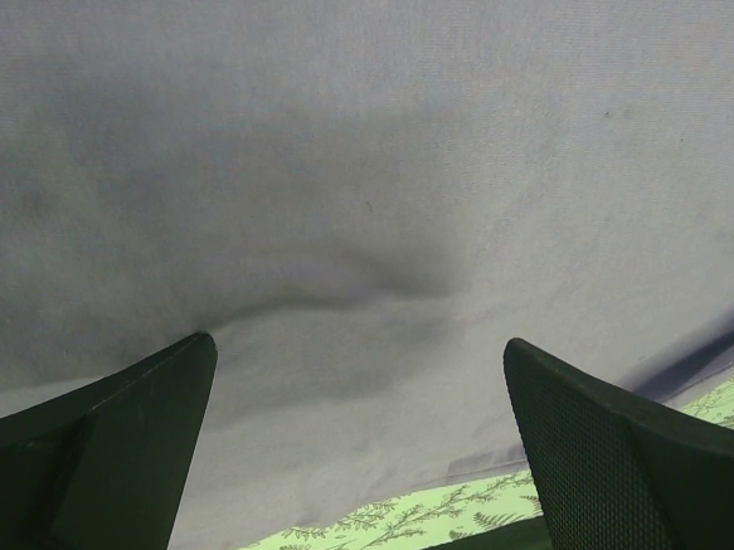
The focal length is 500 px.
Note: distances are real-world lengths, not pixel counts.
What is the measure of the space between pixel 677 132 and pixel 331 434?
0.16m

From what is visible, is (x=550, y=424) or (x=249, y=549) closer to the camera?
(x=550, y=424)

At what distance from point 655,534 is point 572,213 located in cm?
10.6

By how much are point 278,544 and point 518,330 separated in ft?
0.52

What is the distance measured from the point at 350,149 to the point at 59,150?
0.07m

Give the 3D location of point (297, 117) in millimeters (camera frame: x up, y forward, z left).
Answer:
(37, 116, 16)

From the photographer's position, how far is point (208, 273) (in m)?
0.13

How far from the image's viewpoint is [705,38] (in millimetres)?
135

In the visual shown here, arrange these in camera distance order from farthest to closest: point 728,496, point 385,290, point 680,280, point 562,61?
point 680,280 > point 385,290 > point 562,61 > point 728,496

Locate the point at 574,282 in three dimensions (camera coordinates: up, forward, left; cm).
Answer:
(-0.3, 18.0, -7.6)

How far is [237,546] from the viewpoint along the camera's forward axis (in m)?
0.23

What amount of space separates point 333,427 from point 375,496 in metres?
0.07

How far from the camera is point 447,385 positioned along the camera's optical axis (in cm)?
19.7

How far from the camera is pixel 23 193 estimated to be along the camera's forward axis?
0.11m

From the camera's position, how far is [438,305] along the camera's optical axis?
167mm

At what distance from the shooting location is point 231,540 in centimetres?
22.0

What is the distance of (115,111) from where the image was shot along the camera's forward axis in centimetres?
10.4

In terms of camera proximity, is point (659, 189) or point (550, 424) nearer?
point (550, 424)

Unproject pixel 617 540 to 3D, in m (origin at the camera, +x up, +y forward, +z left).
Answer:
(-0.046, 0.083, -0.043)

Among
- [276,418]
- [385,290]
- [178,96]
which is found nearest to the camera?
[178,96]

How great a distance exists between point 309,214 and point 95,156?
51mm

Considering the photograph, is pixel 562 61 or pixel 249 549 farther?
pixel 249 549

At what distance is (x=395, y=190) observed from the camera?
13.5 cm
